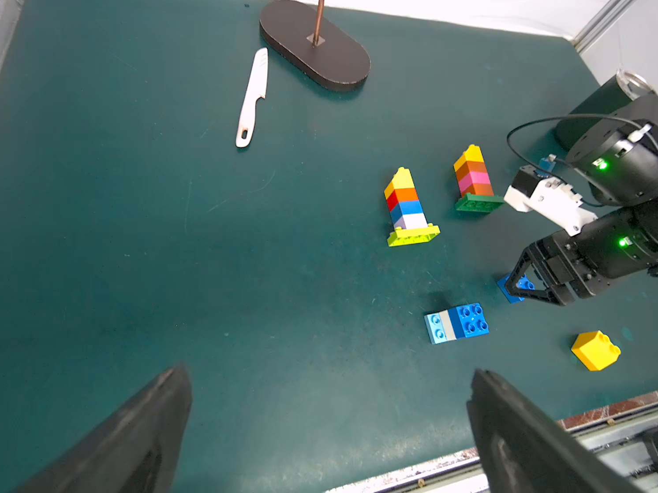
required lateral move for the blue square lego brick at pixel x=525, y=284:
right
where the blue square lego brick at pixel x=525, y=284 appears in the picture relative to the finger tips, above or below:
above
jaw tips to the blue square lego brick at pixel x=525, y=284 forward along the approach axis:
24.4 cm
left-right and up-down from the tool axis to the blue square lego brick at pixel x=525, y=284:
right: 25.2 cm, down: 15.4 cm
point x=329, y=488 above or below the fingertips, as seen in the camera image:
below
